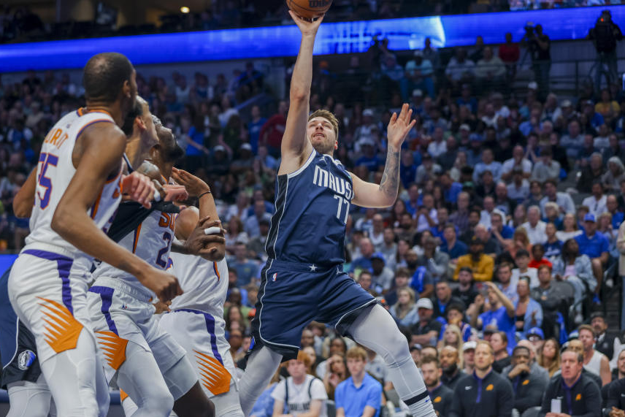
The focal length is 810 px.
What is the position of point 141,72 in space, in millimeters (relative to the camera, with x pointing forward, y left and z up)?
(24268, 5126, 4067)

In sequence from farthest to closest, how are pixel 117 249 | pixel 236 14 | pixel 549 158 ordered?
pixel 236 14 > pixel 549 158 > pixel 117 249

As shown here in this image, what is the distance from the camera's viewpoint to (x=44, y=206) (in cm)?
363

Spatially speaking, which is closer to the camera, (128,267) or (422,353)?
(128,267)

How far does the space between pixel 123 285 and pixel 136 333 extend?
1.07ft

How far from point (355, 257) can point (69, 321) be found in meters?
9.52

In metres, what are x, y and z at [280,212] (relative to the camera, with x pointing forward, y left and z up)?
(5.19, 0.20, -0.02)

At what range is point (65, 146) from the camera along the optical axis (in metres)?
3.59

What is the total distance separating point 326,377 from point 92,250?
6.86 m

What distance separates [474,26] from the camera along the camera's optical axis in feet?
66.5

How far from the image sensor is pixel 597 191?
42.6ft

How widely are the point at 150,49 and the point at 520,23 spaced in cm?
1119

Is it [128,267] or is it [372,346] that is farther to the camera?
[372,346]

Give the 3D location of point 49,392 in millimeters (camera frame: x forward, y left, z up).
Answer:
(4457, 1443, -1009)

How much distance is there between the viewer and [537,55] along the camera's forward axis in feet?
56.0

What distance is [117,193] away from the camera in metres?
3.71

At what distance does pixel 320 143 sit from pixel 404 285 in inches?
252

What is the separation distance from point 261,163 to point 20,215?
12547mm

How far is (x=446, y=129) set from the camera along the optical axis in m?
16.7

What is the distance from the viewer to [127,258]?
11.3 feet

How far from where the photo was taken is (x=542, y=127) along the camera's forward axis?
15204 mm

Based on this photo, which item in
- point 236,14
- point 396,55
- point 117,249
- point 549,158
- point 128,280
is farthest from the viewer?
point 236,14

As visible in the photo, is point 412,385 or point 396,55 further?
point 396,55
